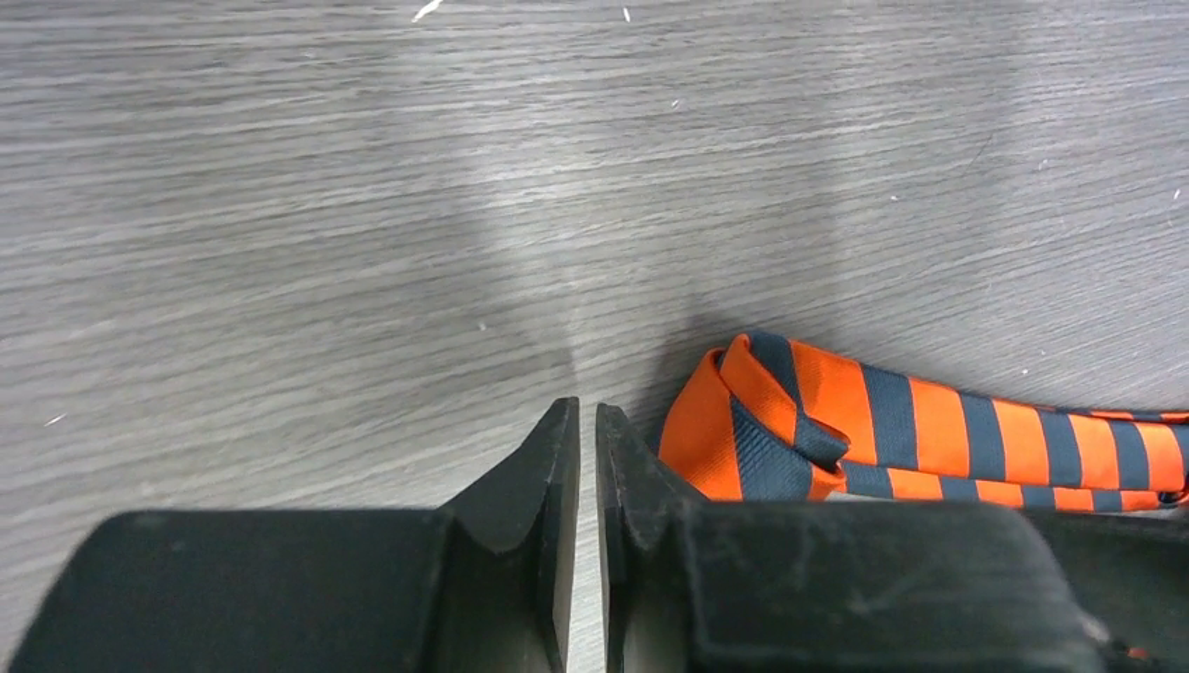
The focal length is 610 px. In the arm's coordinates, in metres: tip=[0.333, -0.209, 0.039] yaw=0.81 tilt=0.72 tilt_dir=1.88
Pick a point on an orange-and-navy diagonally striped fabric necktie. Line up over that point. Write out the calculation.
Orange-and-navy diagonally striped fabric necktie: at (798, 424)
Where the gripper would land: (551, 384)
Offset right in the image ≈ 0.052 m
Offset up in the image ≈ -0.004 m
Image right, in the arm's axes = (cos(yaw), sin(yaw)) = (cos(0.81), sin(0.81)) = (0.689, 0.724)
Image up, in the arm's axes = (-sin(yaw), cos(yaw)) = (-0.724, 0.689)
Move = offset right × image right + offset up × image up = 0.052 × (0.689, 0.724) + (-0.004) × (-0.724, 0.689) = (0.039, 0.035) m
Target = tip + move = (0.333, -0.209) + (0.039, 0.035) = (0.372, -0.174) m
Distance to move = √(0.039² + 0.035²) = 0.052 m
Lined up before moving (within 0.02 m)? 0.052 ≥ 0.02, so no
